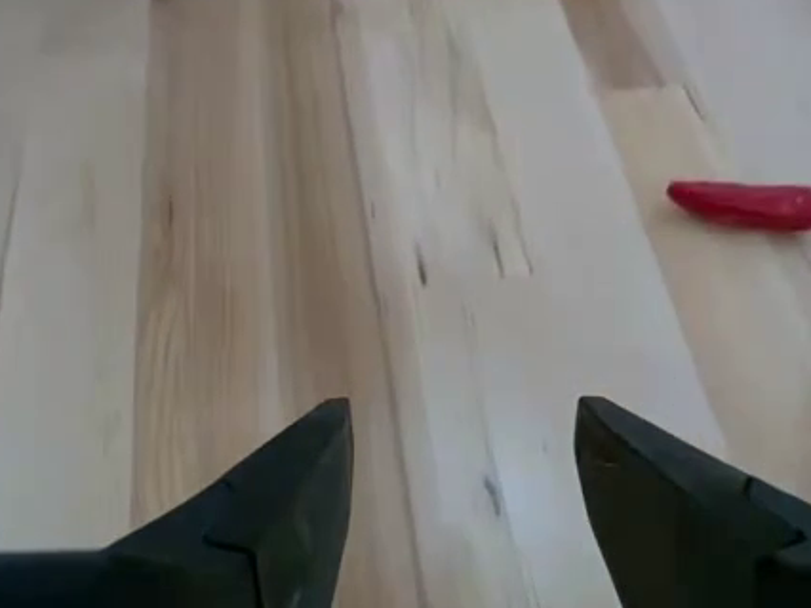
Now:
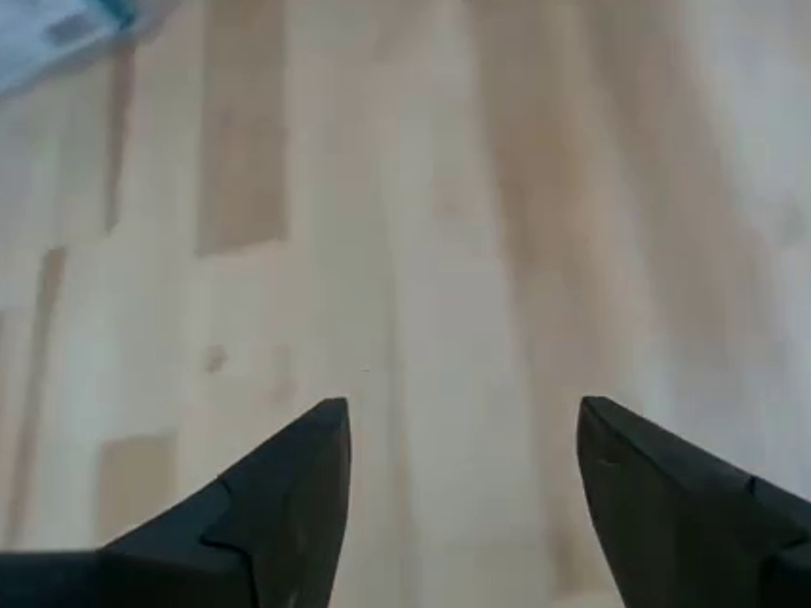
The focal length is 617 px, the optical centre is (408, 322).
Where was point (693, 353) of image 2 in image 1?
[317, 381]
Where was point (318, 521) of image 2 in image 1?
on the gripper
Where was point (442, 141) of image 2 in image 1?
[97, 141]
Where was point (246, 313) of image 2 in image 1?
out of view
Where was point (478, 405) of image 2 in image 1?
[77, 431]
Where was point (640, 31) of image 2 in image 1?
[318, 66]
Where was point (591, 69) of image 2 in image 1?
[266, 93]
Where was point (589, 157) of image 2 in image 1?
[248, 176]
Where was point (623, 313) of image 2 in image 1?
[254, 336]
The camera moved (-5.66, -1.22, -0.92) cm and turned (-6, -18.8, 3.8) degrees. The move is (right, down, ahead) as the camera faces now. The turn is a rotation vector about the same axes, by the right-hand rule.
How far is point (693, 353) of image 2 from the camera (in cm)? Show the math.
Match in image 1: (317, 381)
Lens distortion: small
Without the rotation = (317, 381) rotated by (6, 18.8, -3.8) degrees = (523, 315)
Parallax in x = 523 − 693 = -170 px
Pixels from centre = 523 − 408 = 115 px
Depth = (focal length × move right − pixels from centre × move ahead) / parallax = (617 × (-5.66) − 115 × (-0.92)) / (-170) = (-3492.22 − (-105.8)) / (-170) = -3386.42 / (-170) = 19.9 cm
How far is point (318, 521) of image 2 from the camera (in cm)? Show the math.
Match in image 1: it moves with the camera, so can't triangulate
Depth ≈ 7.9 cm
